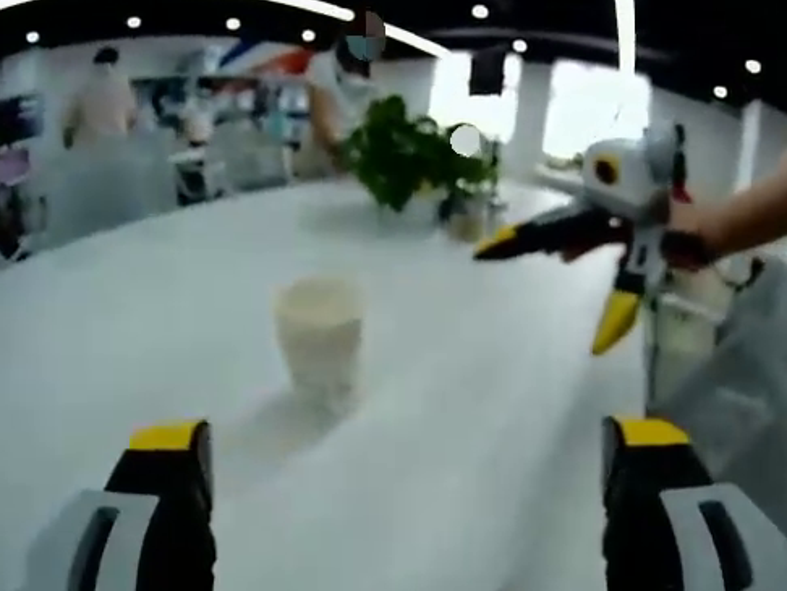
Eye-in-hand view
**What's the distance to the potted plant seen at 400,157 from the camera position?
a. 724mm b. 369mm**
a. 724mm

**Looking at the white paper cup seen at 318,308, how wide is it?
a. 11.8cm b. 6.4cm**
b. 6.4cm

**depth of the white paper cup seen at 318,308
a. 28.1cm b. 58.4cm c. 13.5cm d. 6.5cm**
a. 28.1cm

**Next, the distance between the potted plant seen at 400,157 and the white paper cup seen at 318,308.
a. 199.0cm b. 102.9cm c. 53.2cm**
c. 53.2cm

